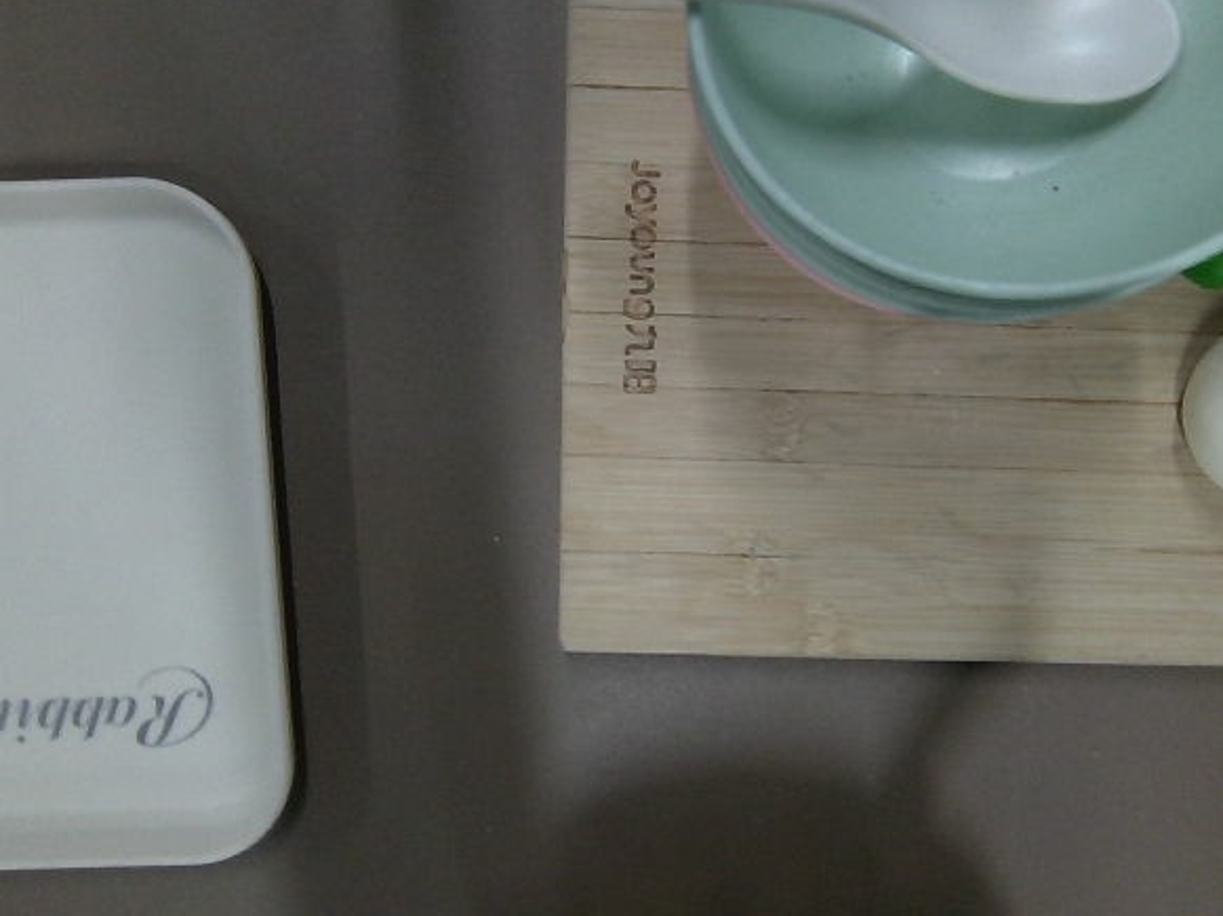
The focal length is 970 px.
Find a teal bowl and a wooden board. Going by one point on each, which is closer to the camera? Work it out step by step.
Teal bowl: pixel (948, 188), depth ≈ 23.6 cm
Wooden board: pixel (821, 474), depth ≈ 30.8 cm
Depths: 23.6 < 30.8
Closer: teal bowl
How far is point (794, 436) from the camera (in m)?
0.307
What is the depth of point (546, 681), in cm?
33.0
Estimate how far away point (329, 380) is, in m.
0.318
